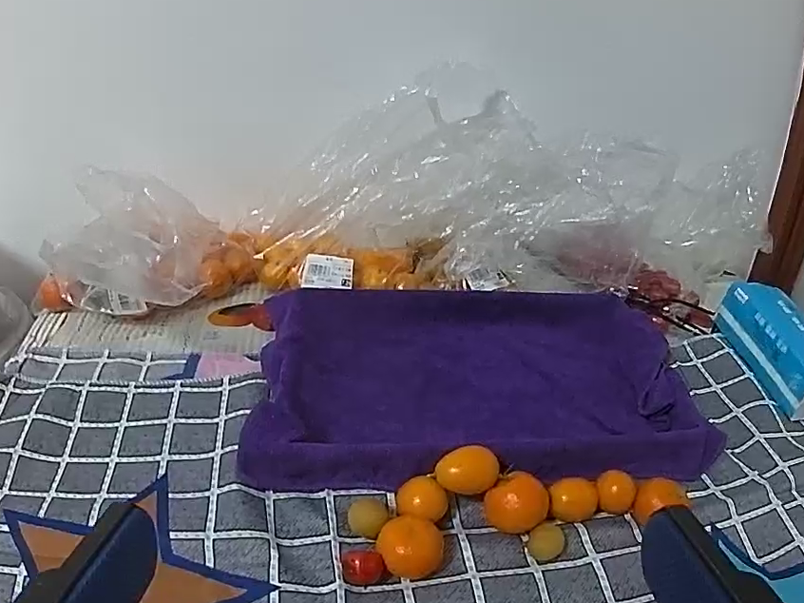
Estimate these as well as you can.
**Question:** What width must the gripper clear to close on the big orange at (517,503)? Give it in mm. Digits only.
**Answer:** 43

**Question:** For this photo, is the small yellow fruit at (544,542) or the purple towel closer to the camera?
**Answer:** small yellow fruit

**Question:** Please compute the straight-line distance between the big orange at (517,503) and the small yellow fruit at (544,542). Give it in mm. Digits only.
**Answer:** 32

